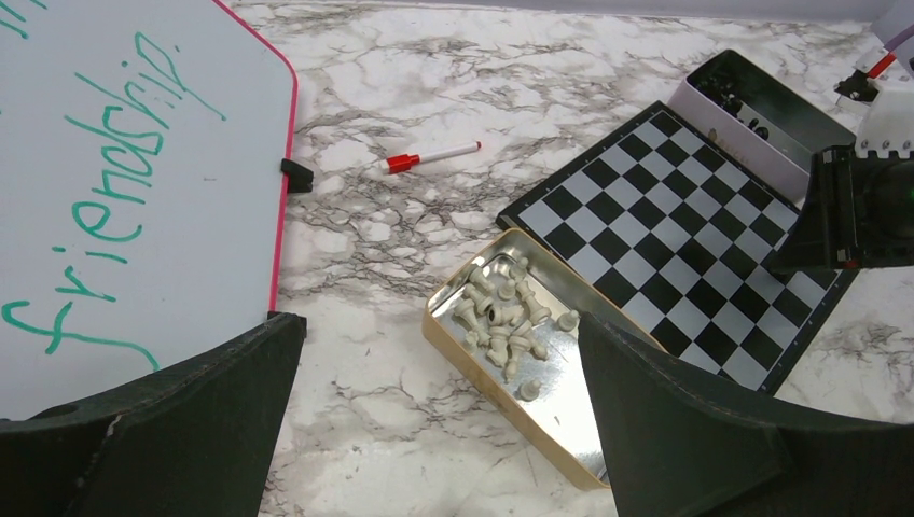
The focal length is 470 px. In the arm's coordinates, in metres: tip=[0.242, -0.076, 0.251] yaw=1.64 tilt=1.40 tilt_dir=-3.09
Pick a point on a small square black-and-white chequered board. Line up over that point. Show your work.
Small square black-and-white chequered board: pixel (658, 218)
Where the gripper would land: (409, 447)
Error right in the picture ≈ 0.241 m
Error up in the picture ≈ 0.219 m
Picture right, in the arm's axes = (cos(yaw), sin(yaw)) = (cos(1.64), sin(1.64)) = (-0.069, 0.998)
Picture up, in the arm's axes = (-sin(yaw), cos(yaw)) = (-0.998, -0.069)
Move = error right · picture right + error up · picture up = 0.241 · (-0.069, 0.998) + 0.219 · (-0.998, -0.069) = (-0.235, 0.225) m
Goal = tip + move = (0.242, -0.076) + (-0.235, 0.225) = (0.007, 0.149) m
Distance to move = √((-0.235)² + 0.225²) = 0.325 m
Lined up before the move (within 0.02 m)? 0.325 ≥ 0.02, so no
